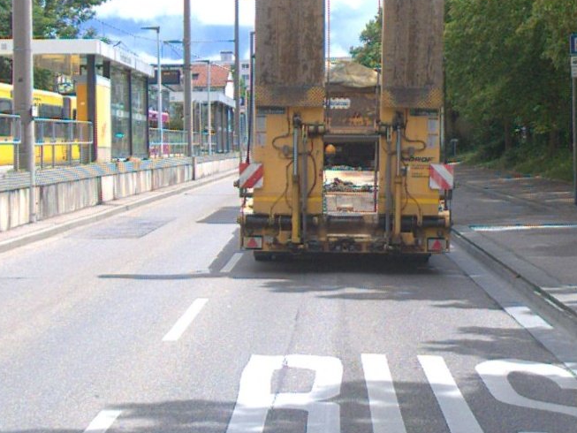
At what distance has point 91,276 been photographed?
1670cm

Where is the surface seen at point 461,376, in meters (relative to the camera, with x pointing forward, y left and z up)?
(9.57, -1.16, -1.02)

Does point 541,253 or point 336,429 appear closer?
point 336,429

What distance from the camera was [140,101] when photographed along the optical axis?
39850mm

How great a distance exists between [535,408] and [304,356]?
2.35 metres

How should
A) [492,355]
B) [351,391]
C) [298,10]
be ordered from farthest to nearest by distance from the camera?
[298,10] → [492,355] → [351,391]

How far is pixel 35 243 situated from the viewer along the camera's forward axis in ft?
71.8

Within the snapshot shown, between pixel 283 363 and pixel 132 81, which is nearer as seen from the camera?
pixel 283 363

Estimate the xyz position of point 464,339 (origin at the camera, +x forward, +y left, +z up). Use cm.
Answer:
(1143, -141, -94)

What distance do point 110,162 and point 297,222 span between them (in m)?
17.6

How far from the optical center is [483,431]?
25.3 ft

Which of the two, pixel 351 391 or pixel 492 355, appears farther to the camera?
pixel 492 355

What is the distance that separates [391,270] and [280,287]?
7.58ft

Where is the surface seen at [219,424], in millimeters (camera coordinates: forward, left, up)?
(7886, 373, -1081)

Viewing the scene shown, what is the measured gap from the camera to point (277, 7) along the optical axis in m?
16.3

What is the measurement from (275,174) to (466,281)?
2.52 metres

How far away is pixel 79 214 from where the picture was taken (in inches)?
1106

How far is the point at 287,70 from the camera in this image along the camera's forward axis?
16.4 m

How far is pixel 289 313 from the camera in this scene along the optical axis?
13.3 meters

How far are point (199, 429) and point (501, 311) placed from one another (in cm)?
623

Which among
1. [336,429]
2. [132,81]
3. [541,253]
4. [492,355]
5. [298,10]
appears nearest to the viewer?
[336,429]

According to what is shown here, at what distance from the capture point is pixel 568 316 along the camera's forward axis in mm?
12175

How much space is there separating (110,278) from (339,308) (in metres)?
3.84
